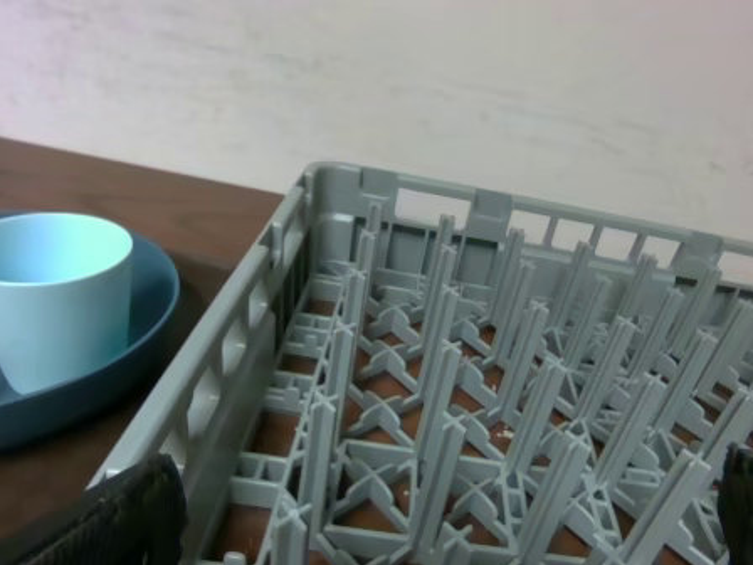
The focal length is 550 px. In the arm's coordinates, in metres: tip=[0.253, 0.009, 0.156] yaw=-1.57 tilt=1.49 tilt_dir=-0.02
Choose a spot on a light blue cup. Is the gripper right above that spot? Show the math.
Light blue cup: pixel (37, 263)
Spot straight below the gripper: below the image
Gap right in the image ≈ -0.206 m
Gap up in the image ≈ 0.198 m
Image right, in the arm's axes = (cos(yaw), sin(yaw)) = (cos(-1.57), sin(-1.57)) = (0.001, -1.000)
Image up, in the arm's axes = (-sin(yaw), cos(yaw)) = (1.000, 0.001)
Move = gap right × image right + gap up × image up = -0.206 × (0.001, -1.000) + 0.198 × (1.000, 0.001) = (0.198, 0.206) m
Goal = tip + move = (0.253, 0.009) + (0.198, 0.206) = (0.451, 0.215) m
Length of the move = √(0.198² + 0.206²) = 0.286 m
Lined up (within 0.02 m)? 0.286 ≥ 0.02, so no
